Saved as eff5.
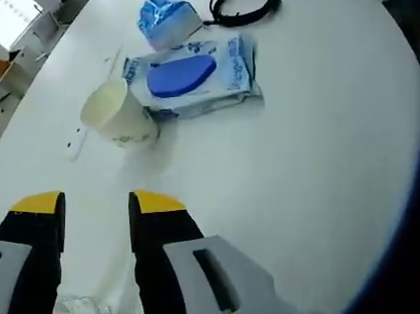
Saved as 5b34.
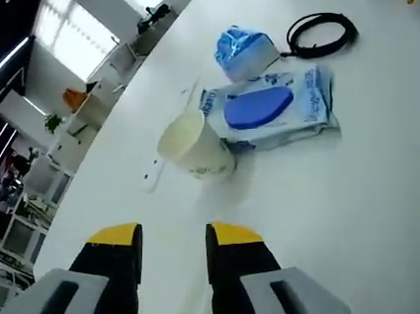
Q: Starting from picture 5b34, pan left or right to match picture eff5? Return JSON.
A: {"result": "right"}
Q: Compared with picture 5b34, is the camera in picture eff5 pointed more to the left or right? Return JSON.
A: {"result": "right"}
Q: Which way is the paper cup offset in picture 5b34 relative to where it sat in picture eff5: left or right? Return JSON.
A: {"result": "right"}
